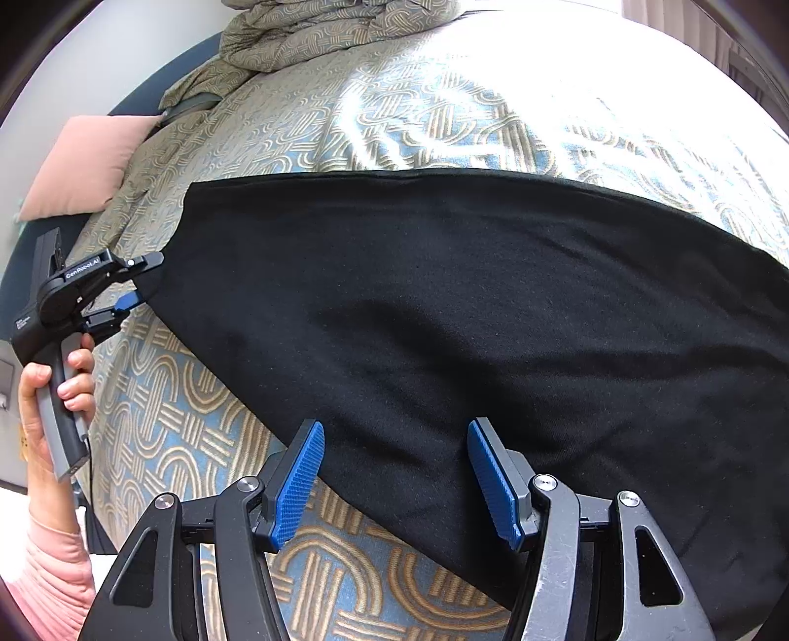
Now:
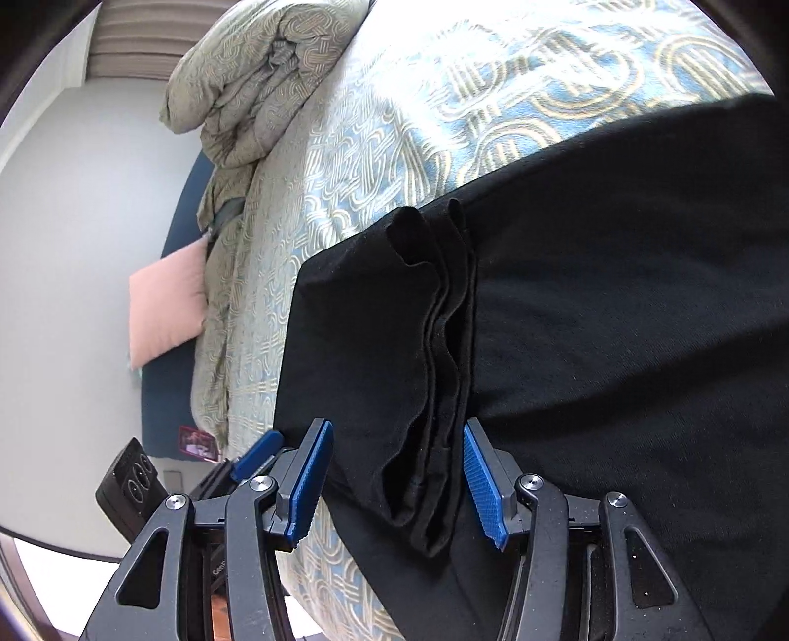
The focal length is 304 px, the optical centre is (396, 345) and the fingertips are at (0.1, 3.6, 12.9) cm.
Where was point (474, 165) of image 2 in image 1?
[581, 177]
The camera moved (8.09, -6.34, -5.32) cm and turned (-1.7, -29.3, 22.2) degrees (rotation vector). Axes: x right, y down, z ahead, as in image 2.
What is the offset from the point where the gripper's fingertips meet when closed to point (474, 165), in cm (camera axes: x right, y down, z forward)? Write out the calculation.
Match in image 1: (581, 177)
Lens distortion: too large to triangulate
Depth ≈ 12.6 cm
Right of the camera ≈ 3.8 cm
Down from the camera ≈ -8.8 cm
From the fingertips = (right, down, depth) − fingertips = (3.8, -8.8, 12.6) − (0.1, 3.6, 12.9) = (3.7, -12.4, -0.3) cm
Between the fingers? no
